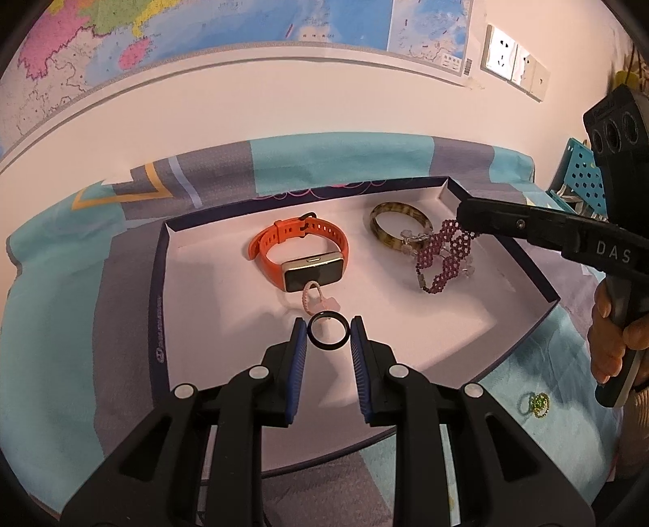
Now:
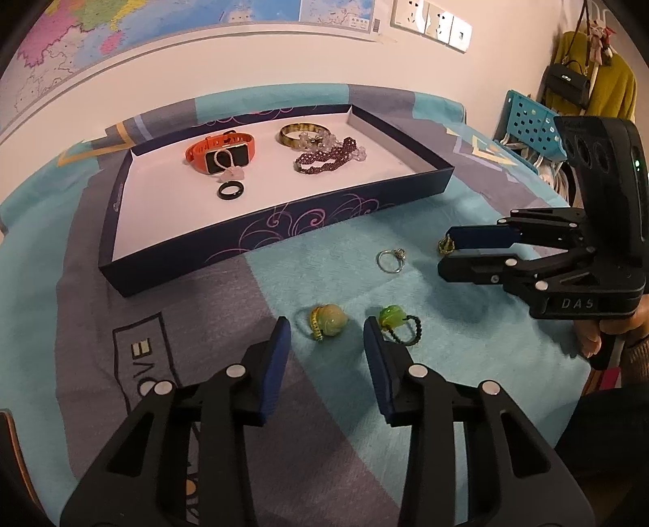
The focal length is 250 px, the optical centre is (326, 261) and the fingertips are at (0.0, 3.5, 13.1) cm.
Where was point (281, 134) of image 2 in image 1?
[373, 222]
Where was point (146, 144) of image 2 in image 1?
[188, 217]
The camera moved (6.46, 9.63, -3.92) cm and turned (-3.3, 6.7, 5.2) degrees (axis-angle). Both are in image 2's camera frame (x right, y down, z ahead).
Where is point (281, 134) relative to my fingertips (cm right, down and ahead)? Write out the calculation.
Match in image 1: (373, 222)
Lens distortion: too large to triangulate
Depth by eye ≈ 25.3 cm
Right of the camera ≈ -5.1 cm
Down from the camera ≈ -14.4 cm
From the fingertips = (right, down, depth) - fingertips = (-5.1, -14.4, 25.3) - (0.0, 3.5, 13.1) = (-5.1, -17.9, 12.2) cm
Is that point where the fingertips would close? no
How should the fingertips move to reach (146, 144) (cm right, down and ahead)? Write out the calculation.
Match in image 1: (188, 217)
Lens distortion: too large to triangulate
Depth by eye ≈ 20.1 cm
Right of the camera ≈ -20.0 cm
Down from the camera ≈ -13.0 cm
From the fingertips = (right, down, depth) - fingertips = (-20.0, -13.0, 20.1) - (0.0, 3.5, 13.1) = (-20.0, -16.5, 7.0) cm
Is that point where the fingertips would close? no
